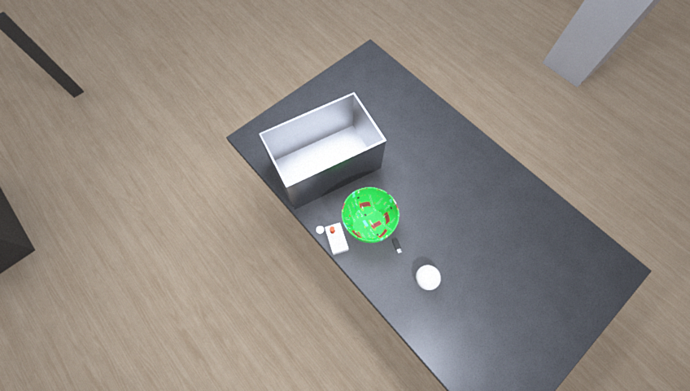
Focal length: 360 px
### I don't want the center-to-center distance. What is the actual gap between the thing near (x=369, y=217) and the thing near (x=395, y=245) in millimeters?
30

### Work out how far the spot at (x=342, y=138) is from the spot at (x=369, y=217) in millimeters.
304

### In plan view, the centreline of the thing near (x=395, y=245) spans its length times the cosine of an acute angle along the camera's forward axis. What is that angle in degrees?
19

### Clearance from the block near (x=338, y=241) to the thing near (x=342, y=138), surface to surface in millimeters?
105

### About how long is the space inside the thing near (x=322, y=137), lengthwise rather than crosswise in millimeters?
312

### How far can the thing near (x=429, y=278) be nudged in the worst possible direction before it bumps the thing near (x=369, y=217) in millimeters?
128

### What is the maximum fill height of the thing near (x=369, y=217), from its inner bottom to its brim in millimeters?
83

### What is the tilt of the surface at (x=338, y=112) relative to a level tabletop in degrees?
90

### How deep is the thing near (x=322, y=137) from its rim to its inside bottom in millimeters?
172

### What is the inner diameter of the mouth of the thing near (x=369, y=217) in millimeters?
163

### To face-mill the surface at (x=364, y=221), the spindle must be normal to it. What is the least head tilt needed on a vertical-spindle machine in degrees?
0

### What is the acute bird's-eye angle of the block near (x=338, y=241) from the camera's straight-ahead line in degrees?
17

